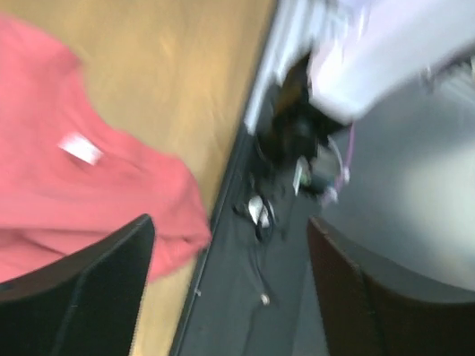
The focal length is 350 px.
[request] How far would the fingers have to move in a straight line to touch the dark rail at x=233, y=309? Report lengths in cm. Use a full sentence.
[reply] The dark rail at x=233, y=309 is located 25.5 cm from the end effector's fingertips.
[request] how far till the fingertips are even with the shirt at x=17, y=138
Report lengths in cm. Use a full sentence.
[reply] The along-axis distance from the fingertips to the shirt at x=17, y=138 works out to 16.6 cm.
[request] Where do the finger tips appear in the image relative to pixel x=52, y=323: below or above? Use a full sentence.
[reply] The finger tips appear above pixel x=52, y=323 in the image.
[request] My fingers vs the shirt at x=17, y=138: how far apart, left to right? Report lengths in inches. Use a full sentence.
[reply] The off-center distance of the shirt at x=17, y=138 from the gripper centerline is 8.4 in left.
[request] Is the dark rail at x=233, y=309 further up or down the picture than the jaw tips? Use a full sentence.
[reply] In the picture, the dark rail at x=233, y=309 appears further down.
